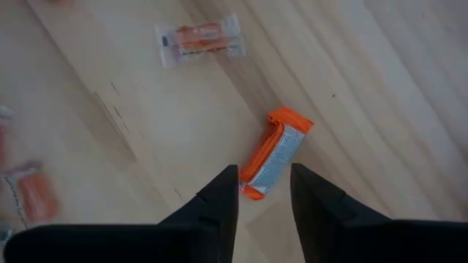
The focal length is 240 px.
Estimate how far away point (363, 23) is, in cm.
22.1
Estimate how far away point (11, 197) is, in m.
0.206
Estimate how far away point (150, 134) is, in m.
0.214
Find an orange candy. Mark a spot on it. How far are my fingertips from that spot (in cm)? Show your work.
Where the fingertips would meet: pixel (259, 173), depth ≈ 10.9 cm
Orange candy: pixel (276, 153), depth ≈ 20.3 cm
Forward = object depth - fingertip depth = 20.3 - 10.9 = 9.4 cm
Right of the fingertips ≈ 2.3 cm
Down from the fingertips ≈ -0.1 cm
Total distance = sqrt(forward^2 + right^2 + down^2) = sqrt(9.4^2 + 2.3^2 + (-0.1)^2) = 9.7 cm
